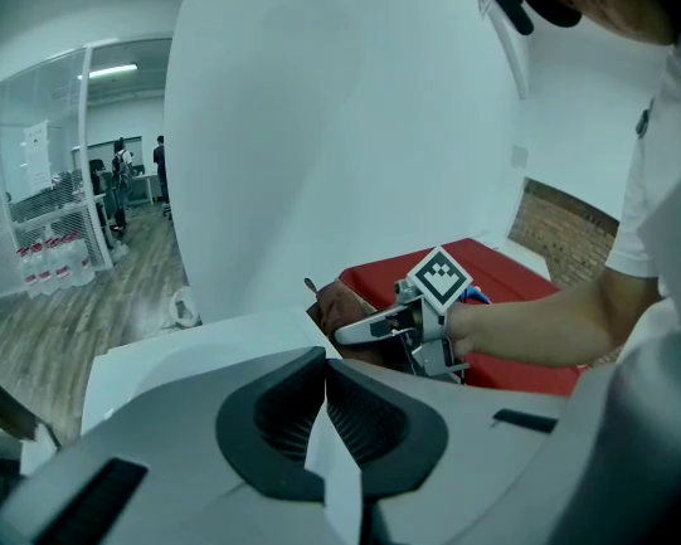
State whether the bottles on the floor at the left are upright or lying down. Upright.
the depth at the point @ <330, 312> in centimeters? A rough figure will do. 28 cm
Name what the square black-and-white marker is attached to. The marker is attached to the gripper device on the person's hand or wrist.
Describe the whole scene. A wide-angle view looks past a dark gripper in the foreground toward a white surface and a large red object, where a person's arm with a metal gripper device reaches toward a brown item. A plain white wall or panel stands behind them. On the left, a glass partition and doorway show an office with people standing in the background and bottles on a wood-look floor.
